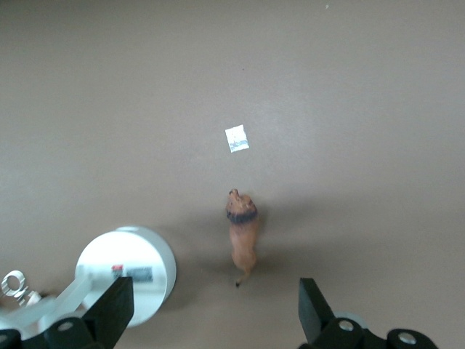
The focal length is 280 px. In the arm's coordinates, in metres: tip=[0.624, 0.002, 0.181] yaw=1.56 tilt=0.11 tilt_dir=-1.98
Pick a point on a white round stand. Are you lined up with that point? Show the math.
White round stand: at (131, 270)
Going straight down, the gripper lands at: (239, 229)
Gap right in the image ≈ -0.136 m
Gap up in the image ≈ -0.057 m
Image right, in the arm's axes = (cos(yaw), sin(yaw)) = (cos(1.56), sin(1.56)) = (0.011, 1.000)
Image up, in the arm's axes = (-sin(yaw), cos(yaw)) = (-1.000, 0.011)
Move = gap right × image right + gap up × image up = -0.136 × (0.011, 1.000) + (-0.057) × (-1.000, 0.011) = (0.056, -0.137) m
Target = tip + move = (0.624, 0.002) + (0.056, -0.137) = (0.680, -0.135) m
Distance to move = √(0.056² + (-0.137)²) = 0.148 m
Lined up (within 0.02 m)? 0.148 ≥ 0.02, so no
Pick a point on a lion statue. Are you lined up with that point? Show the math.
Lion statue: at (241, 233)
Going straight down, the gripper lands at: (239, 229)
Gap right in the image ≈ 0.002 m
Gap up in the image ≈ -0.004 m
Image right, in the arm's axes = (cos(yaw), sin(yaw)) = (cos(1.56), sin(1.56)) = (0.011, 1.000)
Image up, in the arm's axes = (-sin(yaw), cos(yaw)) = (-1.000, 0.011)
Move = gap right × image right + gap up × image up = 0.002 × (0.011, 1.000) + (-0.004) × (-1.000, 0.011) = (0.004, 0.002) m
Target = tip + move = (0.624, 0.002) + (0.004, 0.002) = (0.628, 0.004) m
Distance to move = √(0.004² + 0.002²) = 0.004 m
Lined up (within 0.02 m)? 0.004 < 0.02, so yes
